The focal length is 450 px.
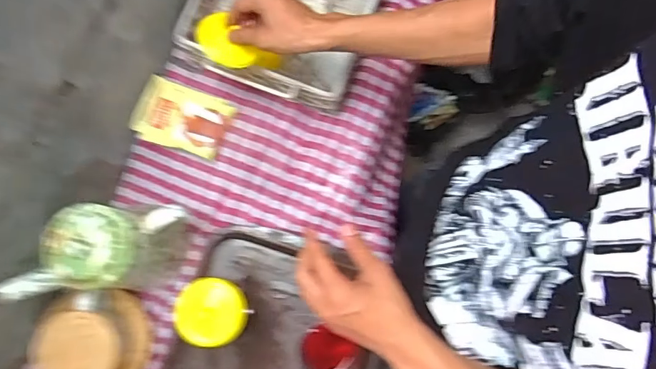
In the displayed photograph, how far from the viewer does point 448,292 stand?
17.73 inches

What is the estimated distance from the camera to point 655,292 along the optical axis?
226 millimetres

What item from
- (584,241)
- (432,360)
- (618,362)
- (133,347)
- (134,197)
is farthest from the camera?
(134,197)

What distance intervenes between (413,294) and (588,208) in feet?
1.37

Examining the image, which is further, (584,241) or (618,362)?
(584,241)

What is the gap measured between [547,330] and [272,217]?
461 mm

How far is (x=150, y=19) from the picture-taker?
61.3cm

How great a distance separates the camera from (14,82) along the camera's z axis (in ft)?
1.42

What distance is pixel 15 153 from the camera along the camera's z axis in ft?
1.55

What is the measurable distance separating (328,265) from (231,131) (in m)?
0.34

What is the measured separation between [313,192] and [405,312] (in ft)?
1.01

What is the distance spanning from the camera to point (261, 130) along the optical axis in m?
0.69

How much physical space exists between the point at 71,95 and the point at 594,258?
1.798 feet

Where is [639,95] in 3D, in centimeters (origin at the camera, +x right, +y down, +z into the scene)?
(18.1, -5.2, 25.7)

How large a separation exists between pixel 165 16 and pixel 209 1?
9.5cm

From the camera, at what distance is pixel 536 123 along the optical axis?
0.34 m

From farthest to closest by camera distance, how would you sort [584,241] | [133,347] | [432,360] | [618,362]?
[133,347], [432,360], [584,241], [618,362]

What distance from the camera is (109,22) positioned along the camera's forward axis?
21.25 inches

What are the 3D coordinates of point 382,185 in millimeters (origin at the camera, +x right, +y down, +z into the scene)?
(91, 1, 753)

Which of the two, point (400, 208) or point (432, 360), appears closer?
point (432, 360)

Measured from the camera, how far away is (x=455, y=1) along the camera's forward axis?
0.46m

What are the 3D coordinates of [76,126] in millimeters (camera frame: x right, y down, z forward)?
(-314, -72, 552)

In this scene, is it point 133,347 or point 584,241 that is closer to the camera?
point 584,241
